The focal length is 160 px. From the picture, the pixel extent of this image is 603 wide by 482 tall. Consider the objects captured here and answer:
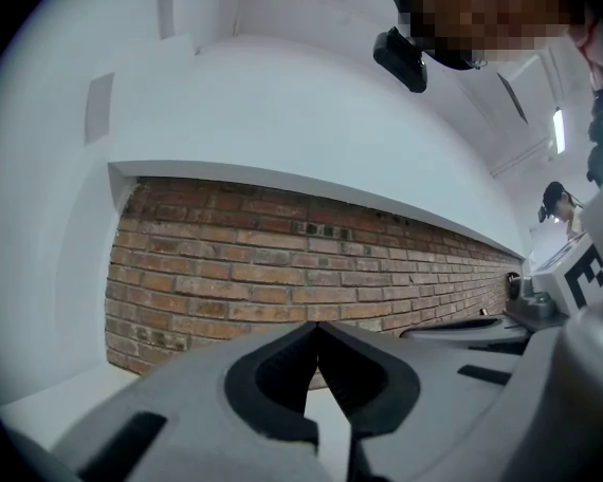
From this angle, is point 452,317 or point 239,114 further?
point 452,317

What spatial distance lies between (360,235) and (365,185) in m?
0.207

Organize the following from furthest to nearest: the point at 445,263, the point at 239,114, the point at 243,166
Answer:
the point at 445,263, the point at 239,114, the point at 243,166

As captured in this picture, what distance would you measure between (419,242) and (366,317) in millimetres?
497

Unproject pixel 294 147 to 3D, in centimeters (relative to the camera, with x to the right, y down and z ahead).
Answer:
(-2.6, -30.4, 47.5)

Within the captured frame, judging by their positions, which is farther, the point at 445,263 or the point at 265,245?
the point at 445,263

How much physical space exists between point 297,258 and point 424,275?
0.642 metres

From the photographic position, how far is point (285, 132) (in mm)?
485

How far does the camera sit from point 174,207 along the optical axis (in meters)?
0.483

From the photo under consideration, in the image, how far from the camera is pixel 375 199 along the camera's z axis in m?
0.543

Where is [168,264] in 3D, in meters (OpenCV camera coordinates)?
(-0.424, 0.074, 0.430)

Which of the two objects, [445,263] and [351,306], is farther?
[445,263]

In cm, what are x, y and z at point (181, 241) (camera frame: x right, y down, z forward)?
(-39.3, 0.1, 46.0)

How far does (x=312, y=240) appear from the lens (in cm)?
56.8

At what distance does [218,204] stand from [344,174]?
0.442 m

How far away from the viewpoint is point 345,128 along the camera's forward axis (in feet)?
1.872

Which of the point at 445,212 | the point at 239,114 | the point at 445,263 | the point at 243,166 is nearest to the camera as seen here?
the point at 243,166

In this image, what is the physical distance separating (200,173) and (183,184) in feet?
0.439

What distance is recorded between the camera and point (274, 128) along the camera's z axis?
0.480 m

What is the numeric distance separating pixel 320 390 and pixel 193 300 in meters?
0.492

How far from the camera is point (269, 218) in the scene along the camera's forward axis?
1.817ft

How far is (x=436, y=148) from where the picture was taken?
0.808 metres

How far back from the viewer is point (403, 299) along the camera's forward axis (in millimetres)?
581
